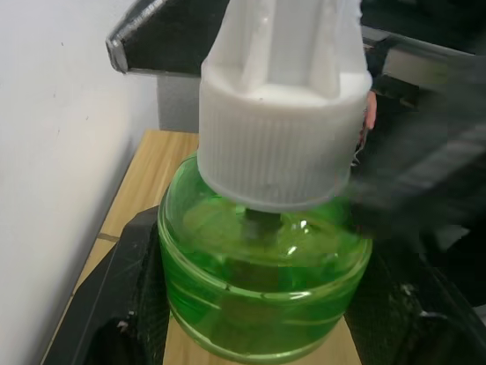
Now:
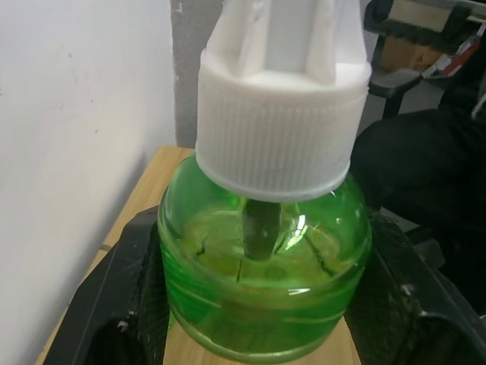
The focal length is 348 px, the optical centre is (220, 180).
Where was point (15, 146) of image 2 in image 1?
[14, 139]
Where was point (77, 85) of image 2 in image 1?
[68, 72]
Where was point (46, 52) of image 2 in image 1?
[38, 38]
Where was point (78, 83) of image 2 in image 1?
[69, 69]
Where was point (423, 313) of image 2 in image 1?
on the gripper
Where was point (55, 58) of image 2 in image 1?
[47, 44]
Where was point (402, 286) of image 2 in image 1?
on the gripper
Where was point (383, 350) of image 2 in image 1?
on the gripper
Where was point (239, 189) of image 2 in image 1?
moved
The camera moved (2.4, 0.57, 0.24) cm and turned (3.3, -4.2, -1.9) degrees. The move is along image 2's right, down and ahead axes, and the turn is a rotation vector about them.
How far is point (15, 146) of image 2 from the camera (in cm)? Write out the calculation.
Match in image 1: (14, 139)
Lens distortion: small
Corrected for the turn = (14, 139) rotated by (-3.3, 4.2, 1.9) degrees = (49, 154)
Parallax in x = 49 - 15 = 34 px
Pixels from centre = 49 - 220 = -171 px
Depth = (focal length * move right - pixels from centre * move ahead) / parallax = (348 * 2.4 - (-171) * 0.24) / 34 = (835.2 - (-41.04)) / 34 = 876.24 / 34 = 25.8 cm
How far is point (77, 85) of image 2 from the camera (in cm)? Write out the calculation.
Match in image 1: (68, 72)
Lens distortion: small
Corrected for the turn = (68, 72) rotated by (-3.3, 4.2, 1.9) degrees = (103, 92)
Parallax in x = 103 - 77 = 26 px
Pixels from centre = 103 - 220 = -117 px
Depth = (focal length * move right - pixels from centre * move ahead) / parallax = (348 * 2.4 - (-117) * 0.24) / 26 = (835.2 - (-28.08)) / 26 = 863.28 / 26 = 33.2 cm
